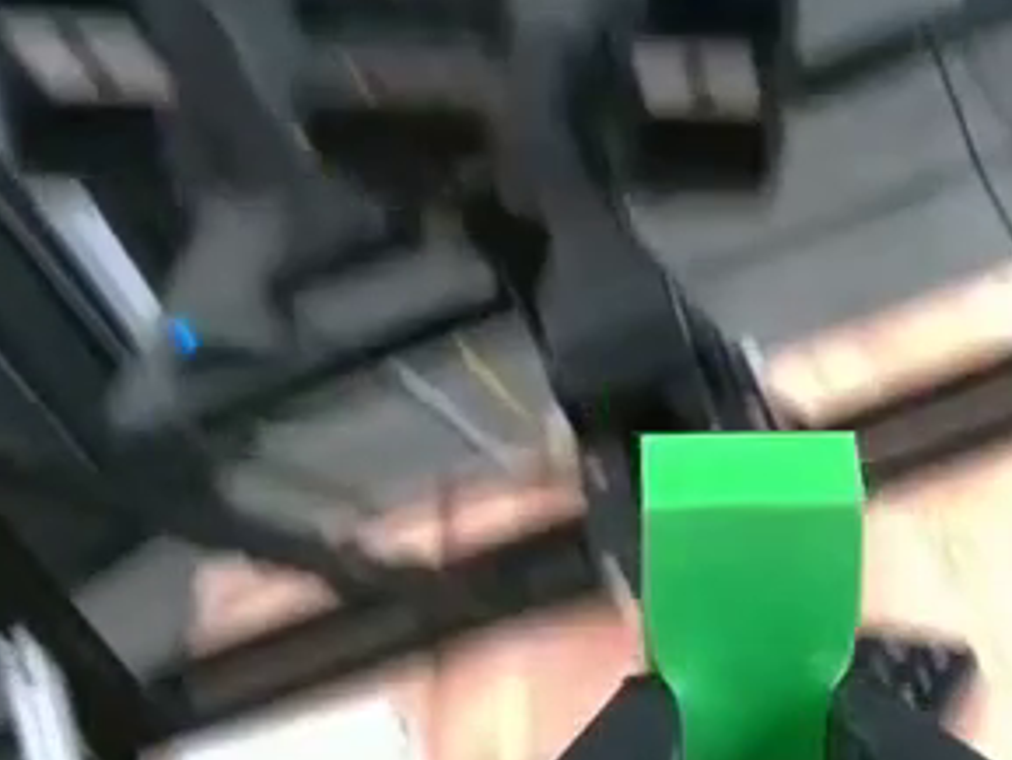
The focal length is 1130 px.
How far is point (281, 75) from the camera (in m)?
0.24
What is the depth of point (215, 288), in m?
1.03
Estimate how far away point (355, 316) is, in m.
0.92
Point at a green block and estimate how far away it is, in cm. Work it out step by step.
Location: (751, 492)
Edges: (663, 679), (838, 679)
Apparent span = 838 − 663 = 175 px
Actual span ≈ 1.6 cm
Distance from the camera = focal length × actual span ÷ apparent span = 1130 × 1.6 ÷ 175 = 10.3 cm
